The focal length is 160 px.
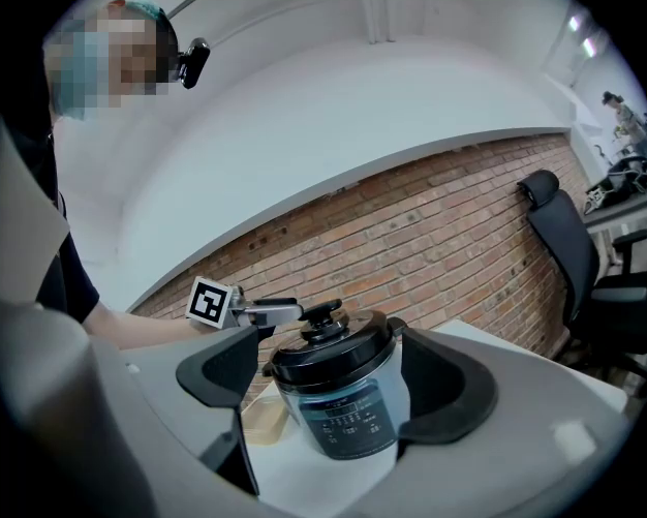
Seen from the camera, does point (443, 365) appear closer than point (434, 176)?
Yes

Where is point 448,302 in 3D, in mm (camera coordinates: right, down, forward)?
(495, 178, 515)

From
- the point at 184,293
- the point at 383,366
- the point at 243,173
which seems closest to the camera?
the point at 383,366

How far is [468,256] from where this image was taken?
1.670 feet

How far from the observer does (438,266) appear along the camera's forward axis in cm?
54.0

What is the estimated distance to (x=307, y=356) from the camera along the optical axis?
0.217m

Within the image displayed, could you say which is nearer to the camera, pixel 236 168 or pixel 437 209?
pixel 437 209

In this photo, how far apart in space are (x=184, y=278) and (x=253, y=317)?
3.497 ft

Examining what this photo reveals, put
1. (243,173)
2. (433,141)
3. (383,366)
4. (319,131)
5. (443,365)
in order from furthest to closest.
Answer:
(243,173) > (319,131) > (433,141) > (383,366) > (443,365)

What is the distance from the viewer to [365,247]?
620mm

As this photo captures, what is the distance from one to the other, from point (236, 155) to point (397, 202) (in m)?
0.838

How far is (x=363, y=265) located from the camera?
614mm

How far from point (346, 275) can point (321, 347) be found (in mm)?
415

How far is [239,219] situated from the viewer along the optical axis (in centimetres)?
60.6

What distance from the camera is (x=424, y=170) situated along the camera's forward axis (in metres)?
0.586

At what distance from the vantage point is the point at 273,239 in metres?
0.724

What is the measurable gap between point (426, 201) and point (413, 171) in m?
0.159

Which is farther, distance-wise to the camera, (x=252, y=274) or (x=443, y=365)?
(x=252, y=274)

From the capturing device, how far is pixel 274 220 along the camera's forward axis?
733mm

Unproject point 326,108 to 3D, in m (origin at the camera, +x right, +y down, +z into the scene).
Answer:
(0.009, -0.740, 0.581)

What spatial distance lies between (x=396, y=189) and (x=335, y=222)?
309 mm

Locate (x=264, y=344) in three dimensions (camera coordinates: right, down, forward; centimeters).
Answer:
(-28.5, 41.2, 67.6)

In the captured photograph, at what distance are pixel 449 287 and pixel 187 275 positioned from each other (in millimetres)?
1463
